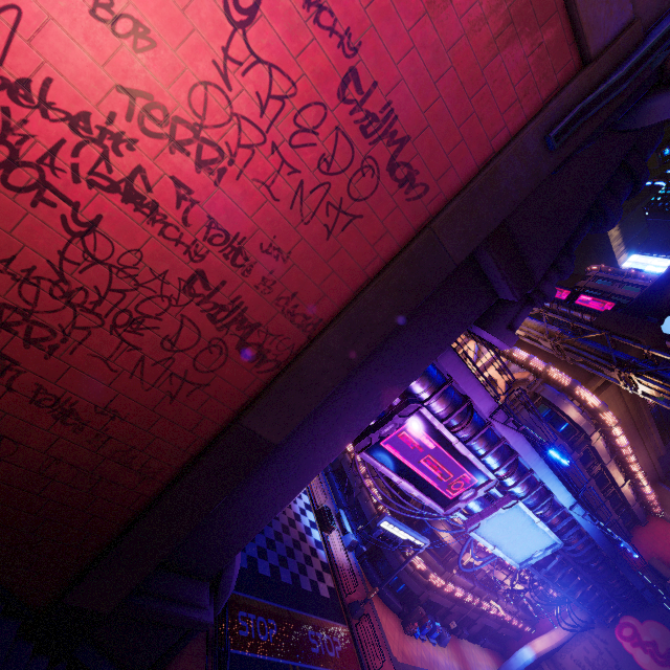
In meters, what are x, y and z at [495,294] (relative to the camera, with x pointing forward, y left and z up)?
(10.27, -4.92, 1.24)

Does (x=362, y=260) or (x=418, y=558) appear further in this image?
(x=418, y=558)

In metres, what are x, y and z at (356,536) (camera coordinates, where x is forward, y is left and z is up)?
(30.39, -1.95, -18.28)

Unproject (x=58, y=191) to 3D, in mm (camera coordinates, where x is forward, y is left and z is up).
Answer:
(5523, 4565, 2373)

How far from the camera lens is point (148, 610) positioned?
969 cm

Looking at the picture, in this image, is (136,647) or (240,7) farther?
(136,647)

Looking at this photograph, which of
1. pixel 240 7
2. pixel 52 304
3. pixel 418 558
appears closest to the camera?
pixel 240 7

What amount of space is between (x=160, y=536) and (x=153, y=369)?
4477 mm

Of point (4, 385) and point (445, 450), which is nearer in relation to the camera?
point (4, 385)

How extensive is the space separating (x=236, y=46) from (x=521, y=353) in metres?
31.1

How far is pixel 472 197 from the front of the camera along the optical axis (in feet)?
24.7

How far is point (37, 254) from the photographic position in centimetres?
575

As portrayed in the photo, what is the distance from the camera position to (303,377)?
7.88 meters

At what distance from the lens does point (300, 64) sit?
5.91 m

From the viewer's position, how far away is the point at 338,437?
10422 mm

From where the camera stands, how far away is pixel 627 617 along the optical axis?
103 ft

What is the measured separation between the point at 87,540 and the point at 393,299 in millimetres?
9335

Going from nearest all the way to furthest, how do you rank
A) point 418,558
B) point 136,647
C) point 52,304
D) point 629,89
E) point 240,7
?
point 240,7, point 52,304, point 629,89, point 136,647, point 418,558

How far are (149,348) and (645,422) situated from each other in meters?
42.7

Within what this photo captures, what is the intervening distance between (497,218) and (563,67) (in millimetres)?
3406

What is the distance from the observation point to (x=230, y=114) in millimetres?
5863

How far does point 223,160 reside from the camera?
19.9 feet

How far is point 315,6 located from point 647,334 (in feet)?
108
